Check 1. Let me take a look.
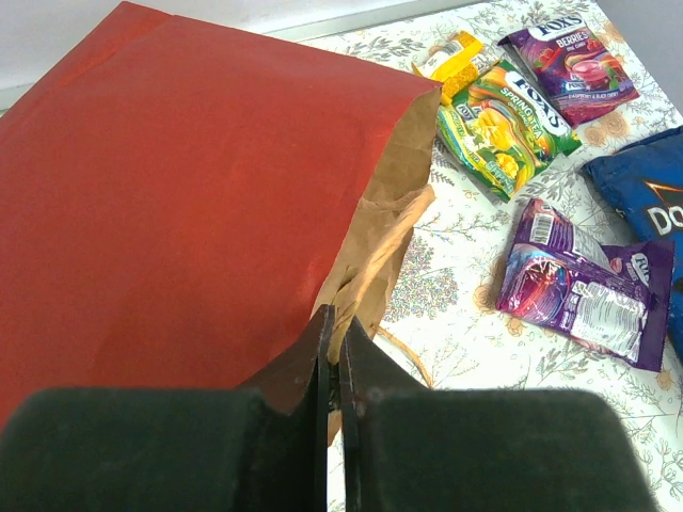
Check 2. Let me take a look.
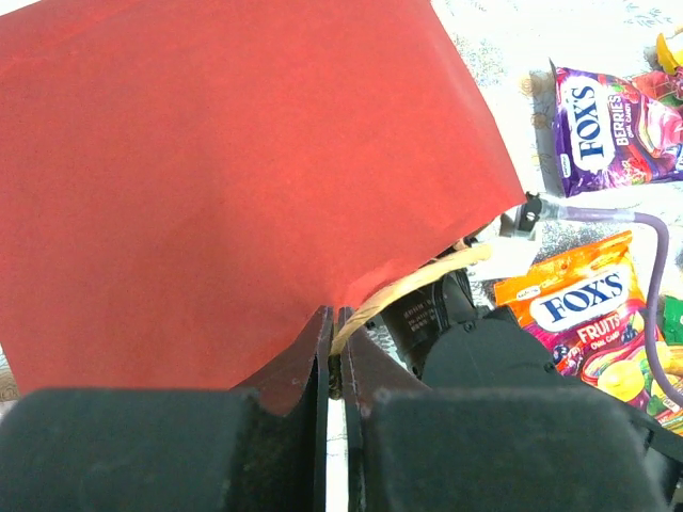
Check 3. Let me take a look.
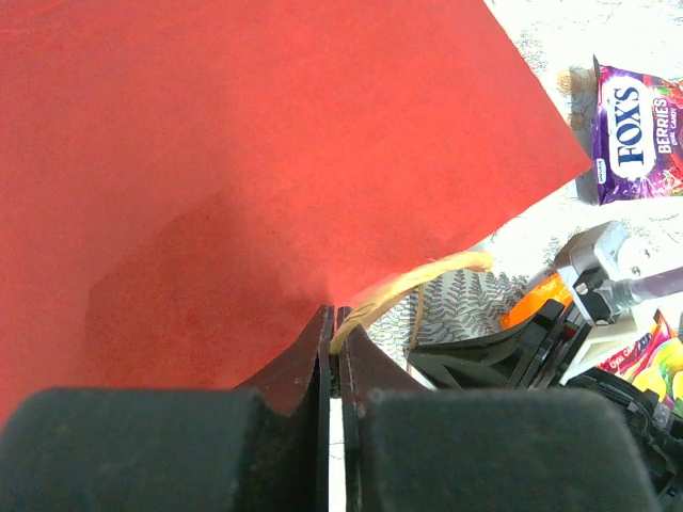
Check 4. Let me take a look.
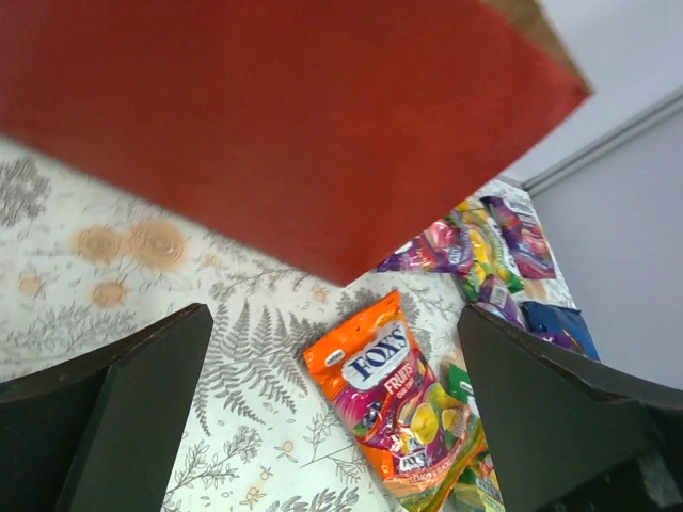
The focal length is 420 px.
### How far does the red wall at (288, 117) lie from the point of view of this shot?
About 0.239 m

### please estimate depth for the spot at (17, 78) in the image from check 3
About 0.194 m

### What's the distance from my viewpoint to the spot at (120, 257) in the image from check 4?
About 0.303 m

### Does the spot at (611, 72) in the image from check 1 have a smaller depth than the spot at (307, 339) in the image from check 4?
No

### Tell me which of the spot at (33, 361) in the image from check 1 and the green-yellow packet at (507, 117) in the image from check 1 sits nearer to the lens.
The spot at (33, 361) in the image from check 1

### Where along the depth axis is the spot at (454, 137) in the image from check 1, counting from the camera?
About 0.450 m

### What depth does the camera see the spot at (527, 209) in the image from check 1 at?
About 0.437 m

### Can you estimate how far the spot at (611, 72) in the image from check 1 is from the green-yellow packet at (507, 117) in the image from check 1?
About 0.192 m

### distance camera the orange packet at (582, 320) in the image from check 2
About 0.346 m

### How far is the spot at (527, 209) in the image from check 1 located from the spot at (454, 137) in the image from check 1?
About 0.110 m

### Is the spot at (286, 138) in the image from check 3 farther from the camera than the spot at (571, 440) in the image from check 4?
Yes

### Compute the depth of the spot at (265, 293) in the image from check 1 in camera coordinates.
About 0.153 m

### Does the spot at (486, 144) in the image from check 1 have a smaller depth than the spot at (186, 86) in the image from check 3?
No

